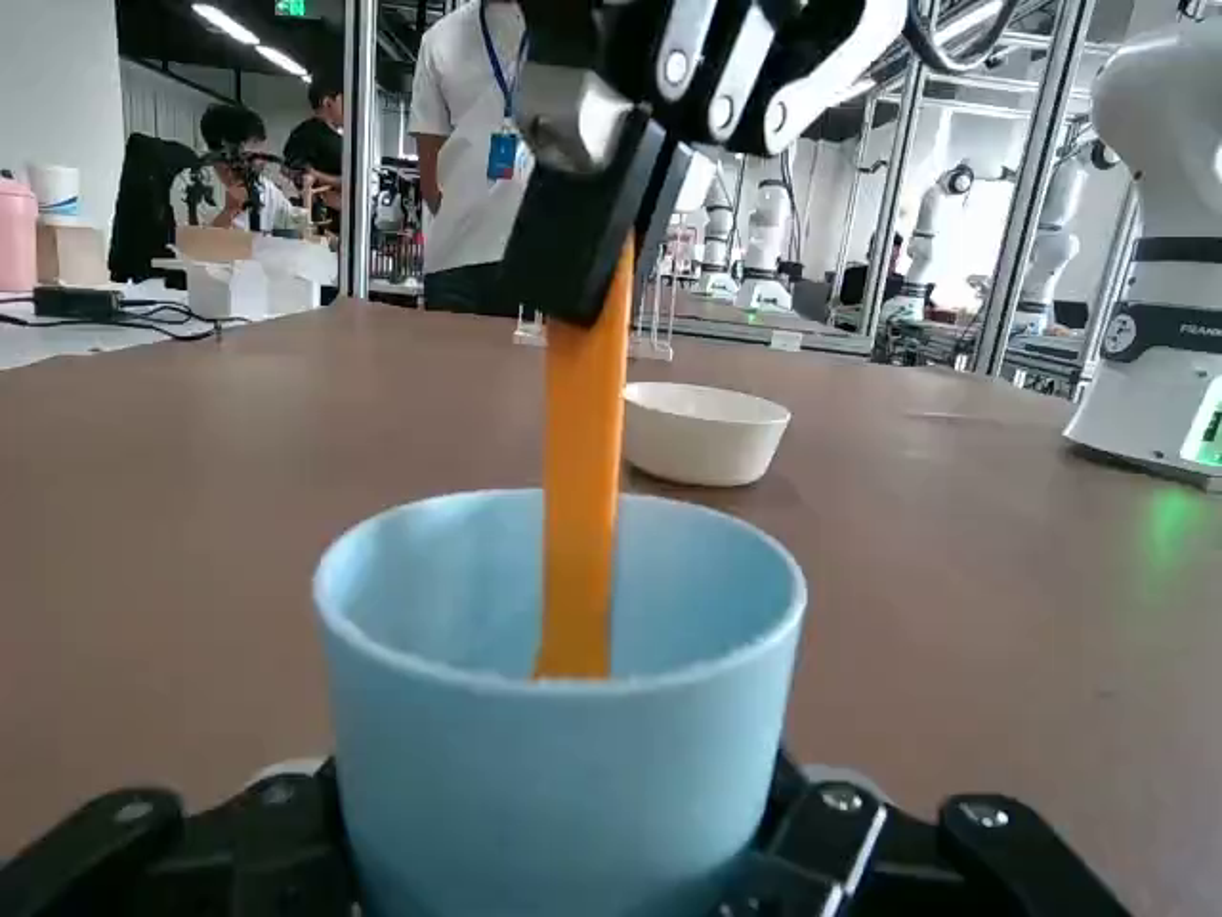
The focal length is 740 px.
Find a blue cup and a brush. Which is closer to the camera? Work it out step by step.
Blue cup: pixel (556, 707), depth ≈ 7.5 cm
Brush: pixel (585, 488), depth ≈ 12.3 cm
Depths: 7.5 < 12.3
Closer: blue cup
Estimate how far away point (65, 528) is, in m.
0.30
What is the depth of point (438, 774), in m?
0.08
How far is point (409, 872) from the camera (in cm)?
8.7
